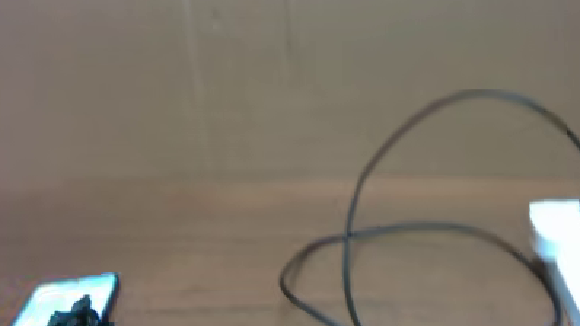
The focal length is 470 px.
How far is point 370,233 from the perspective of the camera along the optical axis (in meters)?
0.512

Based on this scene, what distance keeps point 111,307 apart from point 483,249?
13.95 inches

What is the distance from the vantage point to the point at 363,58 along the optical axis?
59.9cm

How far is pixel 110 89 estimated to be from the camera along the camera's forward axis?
0.715 m

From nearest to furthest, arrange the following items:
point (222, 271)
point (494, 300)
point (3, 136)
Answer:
1. point (494, 300)
2. point (222, 271)
3. point (3, 136)

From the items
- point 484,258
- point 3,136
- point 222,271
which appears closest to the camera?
point 484,258

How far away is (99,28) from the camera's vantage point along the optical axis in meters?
0.683

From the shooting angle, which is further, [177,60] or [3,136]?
[3,136]

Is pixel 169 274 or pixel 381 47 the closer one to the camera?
pixel 169 274

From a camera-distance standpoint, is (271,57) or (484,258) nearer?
(484,258)

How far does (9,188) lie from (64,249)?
26.6 centimetres

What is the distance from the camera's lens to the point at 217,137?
697 millimetres

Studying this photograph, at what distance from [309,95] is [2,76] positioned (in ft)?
1.528

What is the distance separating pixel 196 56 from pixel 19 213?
31.2 cm

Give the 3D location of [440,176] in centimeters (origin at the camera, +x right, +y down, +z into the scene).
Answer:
(20.5, 1.9, 62.2)

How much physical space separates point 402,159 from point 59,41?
20.04 inches

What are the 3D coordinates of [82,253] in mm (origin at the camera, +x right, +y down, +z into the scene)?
(-224, 100, 551)

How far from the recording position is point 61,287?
47.6cm

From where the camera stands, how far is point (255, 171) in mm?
699

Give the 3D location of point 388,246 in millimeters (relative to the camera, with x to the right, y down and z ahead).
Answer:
(103, 87, 483)

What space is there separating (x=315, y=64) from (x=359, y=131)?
106 mm

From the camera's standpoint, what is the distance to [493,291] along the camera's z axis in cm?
39.3

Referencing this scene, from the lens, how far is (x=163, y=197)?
667mm
